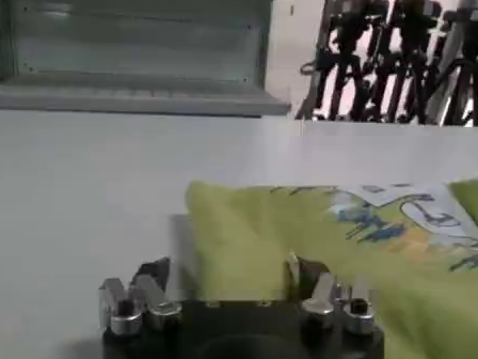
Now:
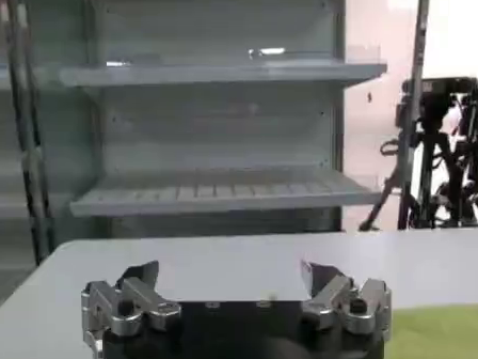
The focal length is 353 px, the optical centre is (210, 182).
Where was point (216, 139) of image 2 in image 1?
[139, 43]
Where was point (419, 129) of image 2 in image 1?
[336, 50]
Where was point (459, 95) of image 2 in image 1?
[373, 17]
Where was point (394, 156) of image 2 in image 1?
[311, 75]
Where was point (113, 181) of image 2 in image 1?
[24, 79]
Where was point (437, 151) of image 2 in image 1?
[349, 71]
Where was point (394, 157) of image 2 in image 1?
[311, 76]
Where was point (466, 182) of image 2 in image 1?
[369, 105]
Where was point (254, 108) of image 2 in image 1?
[180, 13]
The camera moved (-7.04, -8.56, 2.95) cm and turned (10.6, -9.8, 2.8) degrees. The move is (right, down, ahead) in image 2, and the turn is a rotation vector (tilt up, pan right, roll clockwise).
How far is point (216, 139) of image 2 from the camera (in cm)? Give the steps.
In image 1: (139, 43)
Lens distortion: small
Corrected for the turn = (139, 43) rotated by (-10.6, 9.8, -2.8) degrees = (198, 118)
Shift in y = 118 - 139 = -21 px
Pixels from centre = 118 - 182 = -64 px
Depth = (focal length * move down - pixels from centre * move ahead) / shift = (353 * (-8.56) - (-64) * 2.95) / (-21) = (-3021.68 - (-188.8)) / (-21) = -2832.88 / (-21) = 134.9 cm
